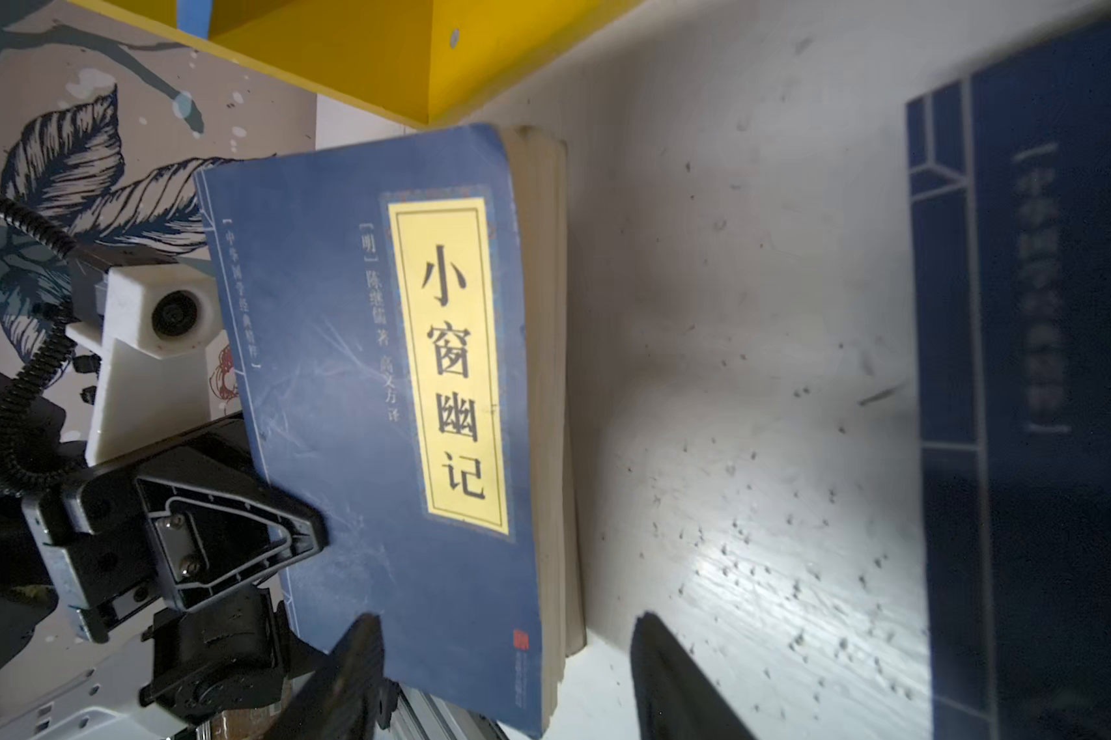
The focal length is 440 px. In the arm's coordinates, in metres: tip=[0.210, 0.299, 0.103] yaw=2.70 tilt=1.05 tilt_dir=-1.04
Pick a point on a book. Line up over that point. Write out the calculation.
Book: at (390, 250)
Going straight down, the gripper lands at: (723, 552)
Gap right in the image ~ -0.037 m
Gap up in the image ~ 0.087 m
Image right, in the arm's axes = (cos(yaw), sin(yaw)) = (cos(2.70), sin(2.70)) = (-0.904, 0.427)
Image up, in the arm's axes = (-sin(yaw), cos(yaw)) = (-0.427, -0.904)
Move = gap right * image right + gap up * image up = -0.037 * (-0.904, 0.427) + 0.087 * (-0.427, -0.904) = (-0.004, -0.094) m
Goal = tip + move = (0.210, 0.299) + (-0.004, -0.094) = (0.206, 0.205) m
Length of the move = sqrt((-0.004)**2 + (-0.094)**2) = 0.094 m
Lined up already (within 0.02 m)? 0.094 >= 0.02, so no
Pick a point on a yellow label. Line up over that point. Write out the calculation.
Yellow label: at (438, 229)
Going straight down, the gripper lands at: (723, 552)
Gap right in the image ~ -0.021 m
Gap up in the image ~ 0.089 m
Image right, in the arm's axes = (cos(yaw), sin(yaw)) = (cos(2.70), sin(2.70)) = (-0.904, 0.427)
Image up, in the arm's axes = (-sin(yaw), cos(yaw)) = (-0.427, -0.904)
Move = gap right * image right + gap up * image up = -0.021 * (-0.904, 0.427) + 0.089 * (-0.427, -0.904) = (-0.019, -0.089) m
Goal = tip + move = (0.210, 0.299) + (-0.019, -0.089) = (0.191, 0.210) m
Length of the move = sqrt((-0.019)**2 + (-0.089)**2) = 0.091 m
Lined up already (within 0.02 m)? 0.091 >= 0.02, so no
